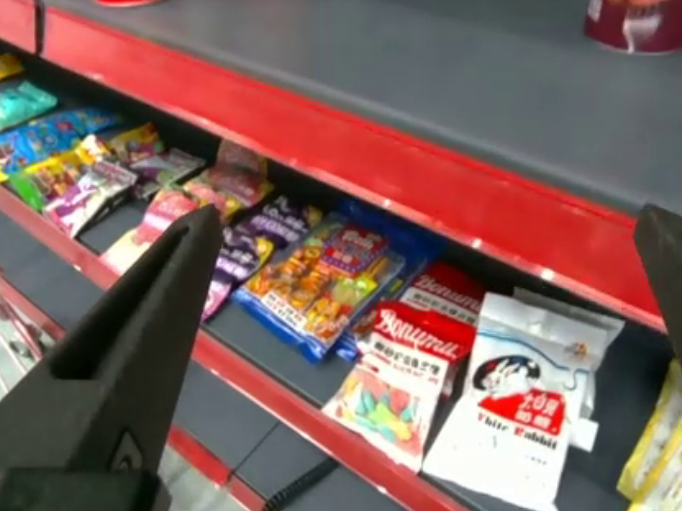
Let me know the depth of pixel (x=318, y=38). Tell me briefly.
From the lens, pixel (x=318, y=38) is about 0.377 m away.
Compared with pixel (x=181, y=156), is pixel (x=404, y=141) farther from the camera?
No
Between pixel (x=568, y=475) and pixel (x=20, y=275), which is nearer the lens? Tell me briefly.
From the camera's viewpoint, the closer of pixel (x=20, y=275) and pixel (x=568, y=475) is pixel (x=568, y=475).
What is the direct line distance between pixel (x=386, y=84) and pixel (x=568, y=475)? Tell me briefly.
The vector from pixel (x=386, y=84) to pixel (x=568, y=475) has a length of 0.454 m.
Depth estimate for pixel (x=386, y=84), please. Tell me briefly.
The camera is separated from pixel (x=386, y=84) by 0.319 m.
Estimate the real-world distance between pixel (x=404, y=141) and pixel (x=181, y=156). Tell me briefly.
Between pixel (x=404, y=141) and pixel (x=181, y=156), the distance is 0.821 m.
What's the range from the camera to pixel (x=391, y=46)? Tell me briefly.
The z-distance from the camera to pixel (x=391, y=46) is 0.363 m.
